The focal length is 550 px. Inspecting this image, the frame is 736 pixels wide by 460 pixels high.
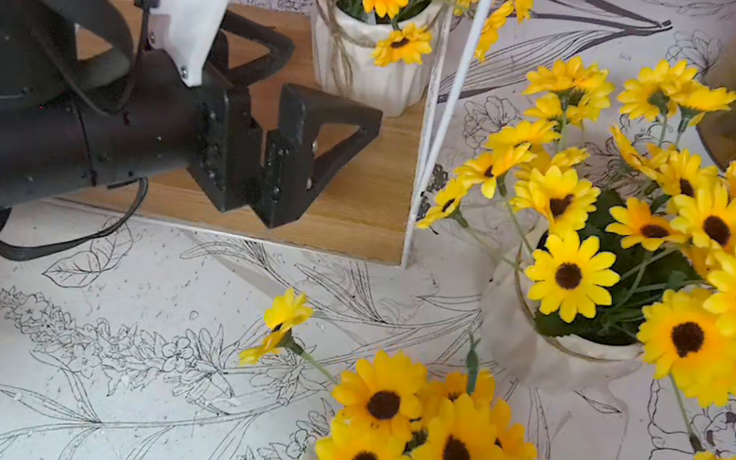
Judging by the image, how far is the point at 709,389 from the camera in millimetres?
243

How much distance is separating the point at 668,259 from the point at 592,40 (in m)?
0.268

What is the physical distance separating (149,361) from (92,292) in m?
0.064

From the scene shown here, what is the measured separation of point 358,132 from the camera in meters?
0.309

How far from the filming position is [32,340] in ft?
1.138

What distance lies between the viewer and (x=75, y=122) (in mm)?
234

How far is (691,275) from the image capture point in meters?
0.273

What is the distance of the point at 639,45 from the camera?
1.566ft

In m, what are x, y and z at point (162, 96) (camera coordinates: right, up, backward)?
(-0.100, 0.059, -0.259)

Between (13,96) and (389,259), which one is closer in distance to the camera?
(13,96)

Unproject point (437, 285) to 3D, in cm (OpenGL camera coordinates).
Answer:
(4.6, -3.7, -38.1)

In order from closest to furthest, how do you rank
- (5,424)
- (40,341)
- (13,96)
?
(13,96) < (5,424) < (40,341)

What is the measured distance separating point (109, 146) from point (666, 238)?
0.248m

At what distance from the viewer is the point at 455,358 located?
0.360 meters

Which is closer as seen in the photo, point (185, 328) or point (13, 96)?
point (13, 96)

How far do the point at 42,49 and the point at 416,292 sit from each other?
257mm

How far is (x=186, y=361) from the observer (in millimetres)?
348
